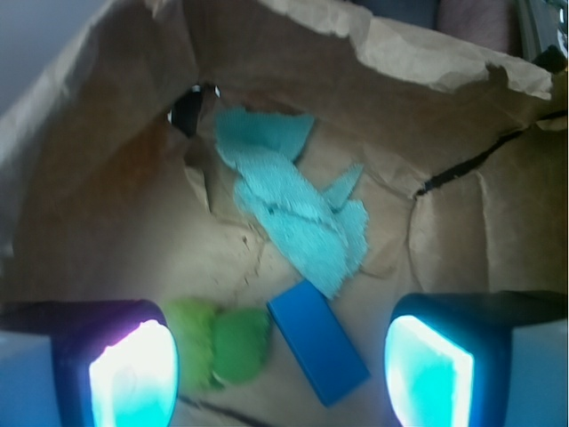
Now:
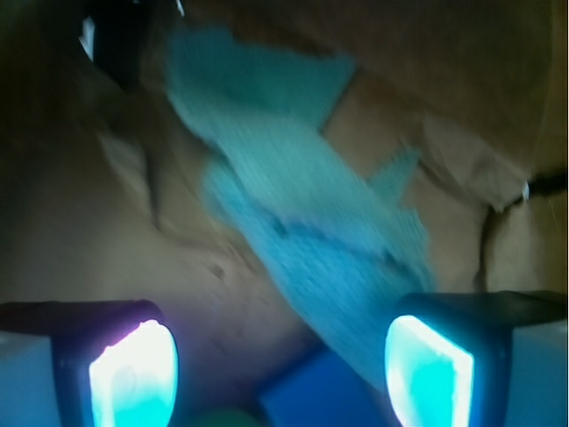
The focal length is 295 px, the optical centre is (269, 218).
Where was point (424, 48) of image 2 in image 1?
[349, 109]
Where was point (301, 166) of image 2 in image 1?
[278, 179]
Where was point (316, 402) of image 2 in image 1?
[294, 304]
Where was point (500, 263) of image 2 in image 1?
[417, 232]
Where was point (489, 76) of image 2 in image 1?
[387, 121]
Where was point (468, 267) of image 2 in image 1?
[398, 235]
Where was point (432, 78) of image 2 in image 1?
[359, 123]
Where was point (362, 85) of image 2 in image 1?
[323, 128]
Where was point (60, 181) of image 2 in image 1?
[157, 190]
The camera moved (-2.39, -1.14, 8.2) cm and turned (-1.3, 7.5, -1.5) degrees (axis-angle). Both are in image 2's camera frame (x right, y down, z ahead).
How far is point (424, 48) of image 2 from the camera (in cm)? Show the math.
In image 1: (349, 109)
Lens distortion: too large to triangulate
Estimated depth ~ 8.9 cm
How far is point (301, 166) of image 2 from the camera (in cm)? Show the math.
In image 1: (278, 179)
Lens distortion: small
Corrected for the turn = (278, 179) rotated by (1.3, -7.5, 1.5) degrees = (240, 172)
Shift in x = 240 - 301 = -61 px
Pixels from centre = 240 - 269 = -29 px
Depth = (focal length * move right - pixels from centre * move ahead) / shift = (295 * (-2.39) - (-29) * 8.2) / (-61) = (-705.05 - (-237.8)) / (-61) = -467.25 / (-61) = 7.7 cm
